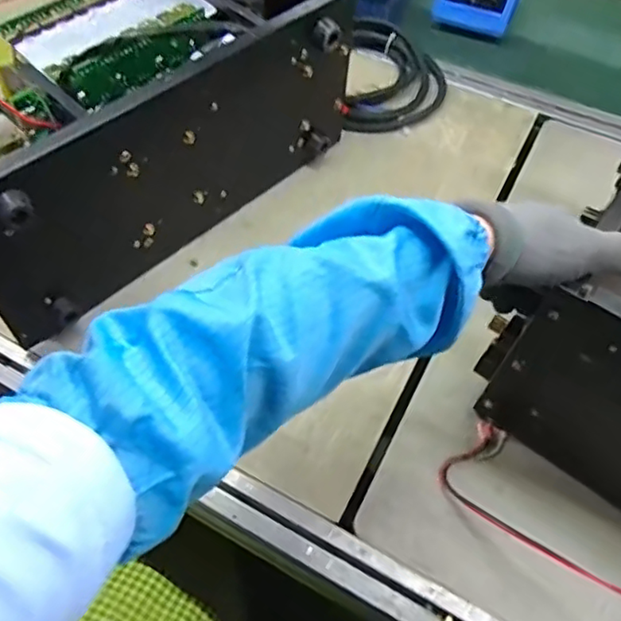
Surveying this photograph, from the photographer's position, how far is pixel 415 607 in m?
0.49

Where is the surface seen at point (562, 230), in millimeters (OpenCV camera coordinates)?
(155, -49, 384)

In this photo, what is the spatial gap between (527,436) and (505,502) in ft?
0.20

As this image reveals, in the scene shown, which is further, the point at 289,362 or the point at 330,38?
the point at 330,38

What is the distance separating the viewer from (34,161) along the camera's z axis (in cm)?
45.2

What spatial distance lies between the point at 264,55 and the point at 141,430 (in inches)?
16.77

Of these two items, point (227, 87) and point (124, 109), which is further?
point (227, 87)

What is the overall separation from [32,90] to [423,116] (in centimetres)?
47.8

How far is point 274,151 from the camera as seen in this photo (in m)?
0.68

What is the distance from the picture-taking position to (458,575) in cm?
49.6

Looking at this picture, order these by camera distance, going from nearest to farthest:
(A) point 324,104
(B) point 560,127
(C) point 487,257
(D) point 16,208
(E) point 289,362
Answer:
(E) point 289,362 < (C) point 487,257 < (D) point 16,208 < (A) point 324,104 < (B) point 560,127

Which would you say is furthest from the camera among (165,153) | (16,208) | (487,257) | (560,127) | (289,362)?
(560,127)

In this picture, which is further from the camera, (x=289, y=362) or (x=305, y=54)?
(x=305, y=54)

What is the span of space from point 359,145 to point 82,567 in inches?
24.82

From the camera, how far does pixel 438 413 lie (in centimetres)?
57.6

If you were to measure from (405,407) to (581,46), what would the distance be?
2.281 ft

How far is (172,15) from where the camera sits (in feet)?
2.13

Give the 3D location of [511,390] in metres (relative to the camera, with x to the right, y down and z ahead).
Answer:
(0.170, 0.068, 0.528)

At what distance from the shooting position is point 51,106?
579mm

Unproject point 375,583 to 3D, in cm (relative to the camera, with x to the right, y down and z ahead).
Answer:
(5.1, 21.7, 49.2)

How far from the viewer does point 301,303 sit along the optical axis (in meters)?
0.32

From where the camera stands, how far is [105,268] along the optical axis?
591 mm

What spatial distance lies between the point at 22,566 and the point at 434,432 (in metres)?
0.41
